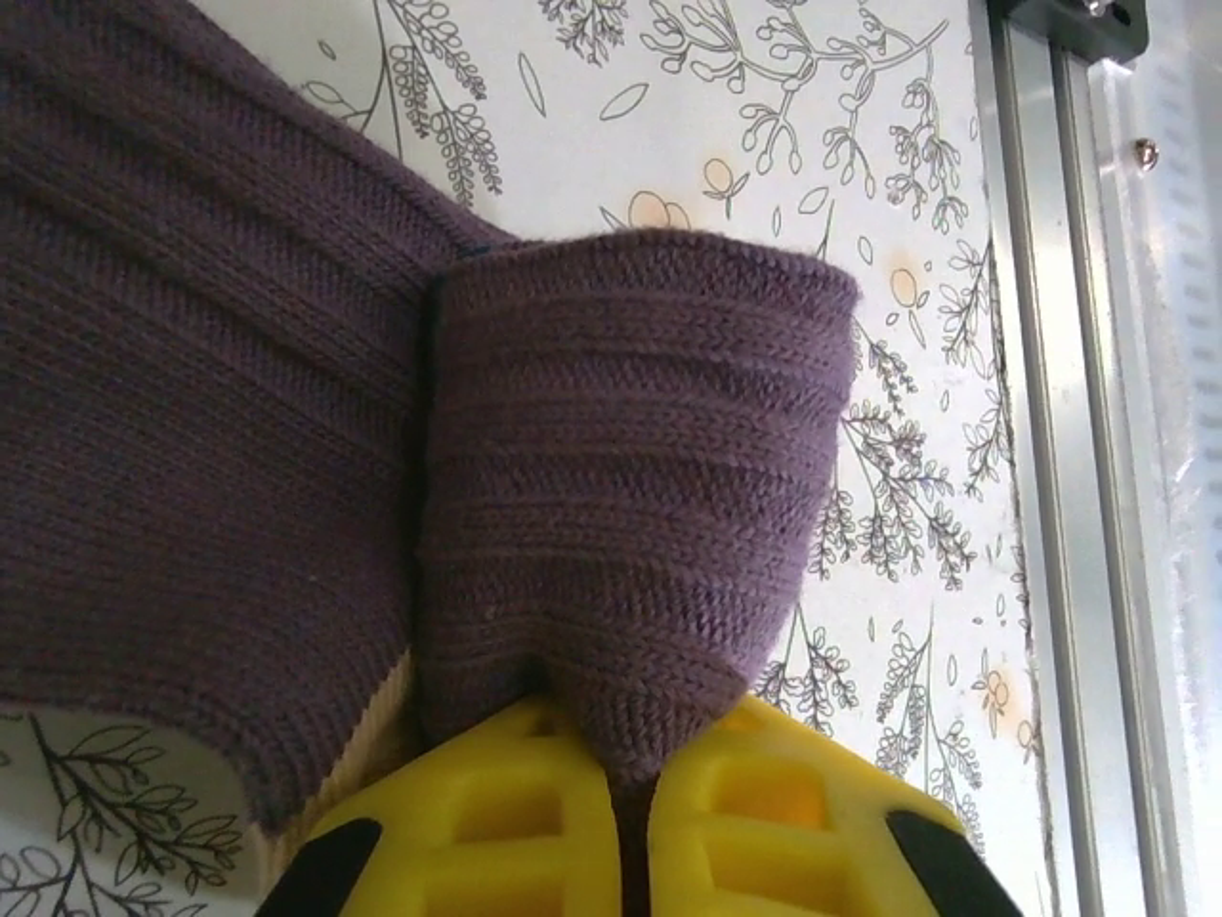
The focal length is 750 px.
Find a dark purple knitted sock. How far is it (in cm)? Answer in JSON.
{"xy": [642, 386], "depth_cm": 7.4}
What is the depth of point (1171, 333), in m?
0.235
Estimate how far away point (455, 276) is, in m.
0.089
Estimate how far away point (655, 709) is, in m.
0.070
